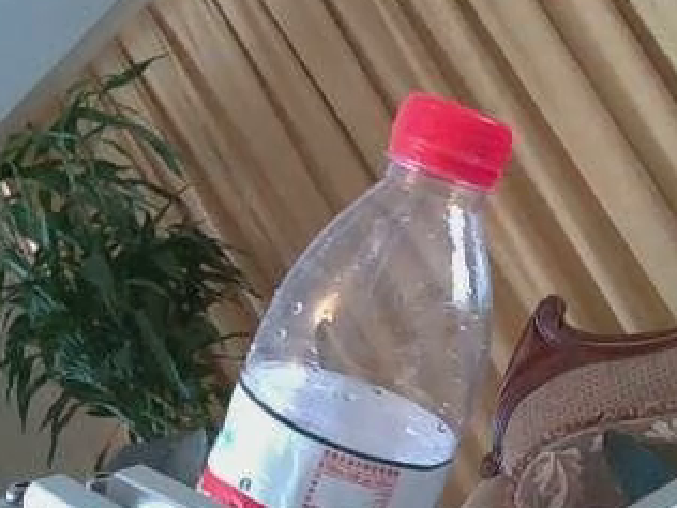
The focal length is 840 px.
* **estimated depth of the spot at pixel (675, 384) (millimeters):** 1634
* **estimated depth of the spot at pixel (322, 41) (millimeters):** 2562
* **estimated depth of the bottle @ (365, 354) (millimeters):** 213
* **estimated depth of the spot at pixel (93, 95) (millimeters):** 2380
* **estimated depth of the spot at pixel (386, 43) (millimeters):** 2464
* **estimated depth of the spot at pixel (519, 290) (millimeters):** 2423
